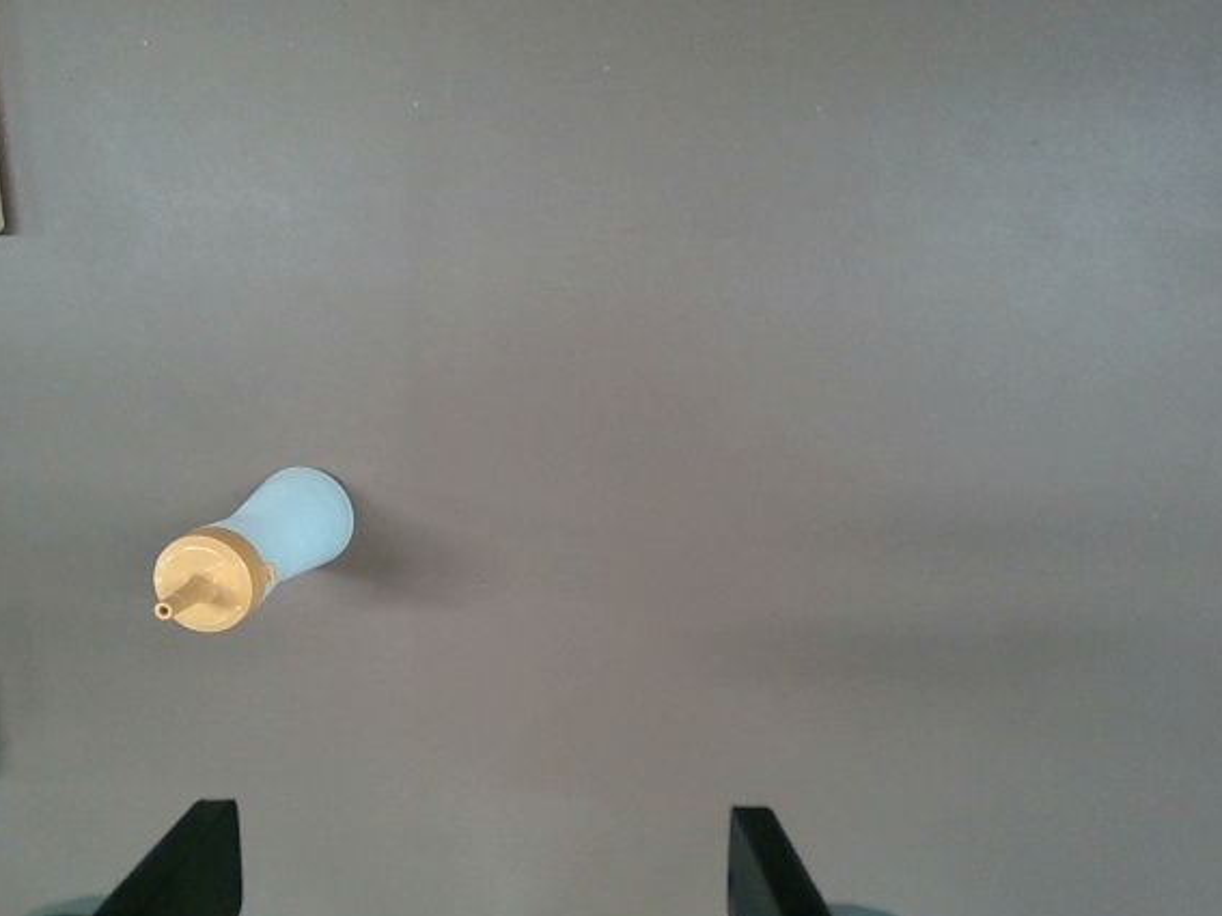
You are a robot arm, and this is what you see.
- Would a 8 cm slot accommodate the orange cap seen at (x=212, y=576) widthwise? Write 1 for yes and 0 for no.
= 1
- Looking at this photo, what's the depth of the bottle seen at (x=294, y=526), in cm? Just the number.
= 49.2
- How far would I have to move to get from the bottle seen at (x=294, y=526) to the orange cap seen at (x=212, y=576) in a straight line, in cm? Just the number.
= 7.5
